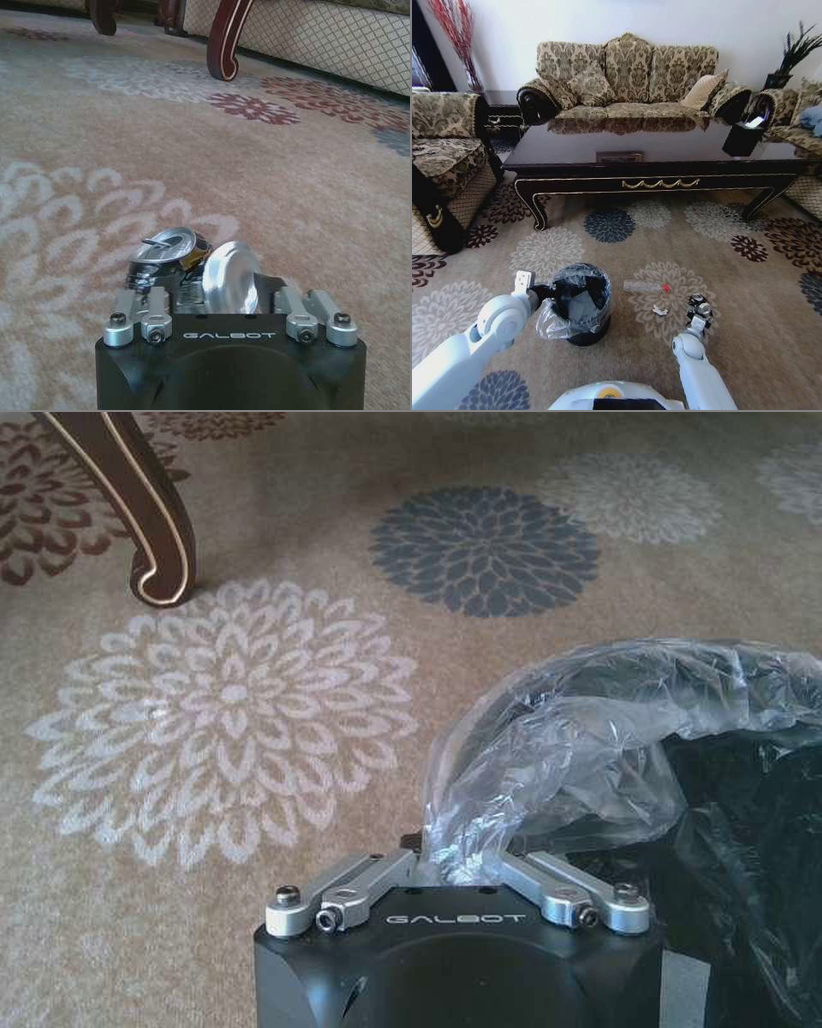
Query: Along the viewing direction, how far away is pixel x=736, y=616?
Result: approx. 0.744 m
Query: Calculate the distance from pixel x=672, y=453 to pixel x=66, y=771.
Result: approx. 1.232 m
Query: Any idea how far pixel x=736, y=616 is from pixel x=690, y=501?
Result: approx. 0.333 m
